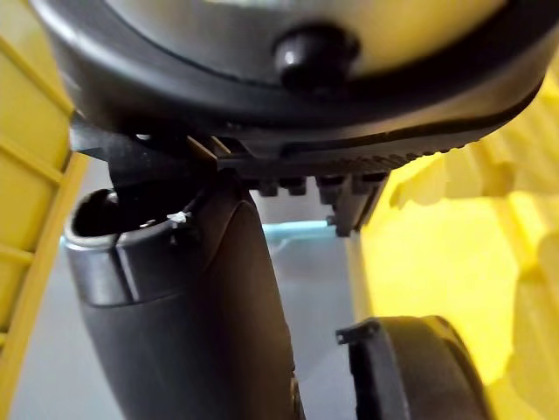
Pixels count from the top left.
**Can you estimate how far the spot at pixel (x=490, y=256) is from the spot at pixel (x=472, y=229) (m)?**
Roughly 0.014 metres

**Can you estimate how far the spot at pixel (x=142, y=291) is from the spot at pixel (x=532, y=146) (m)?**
Roughly 0.127 metres

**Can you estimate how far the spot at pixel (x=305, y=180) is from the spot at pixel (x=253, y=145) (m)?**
Roughly 0.038 metres

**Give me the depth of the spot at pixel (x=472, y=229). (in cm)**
Roughly 11.5 centimetres

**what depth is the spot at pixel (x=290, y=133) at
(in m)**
Roughly 0.064 metres

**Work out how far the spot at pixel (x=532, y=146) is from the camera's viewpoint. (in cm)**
Roughly 9.2 centimetres

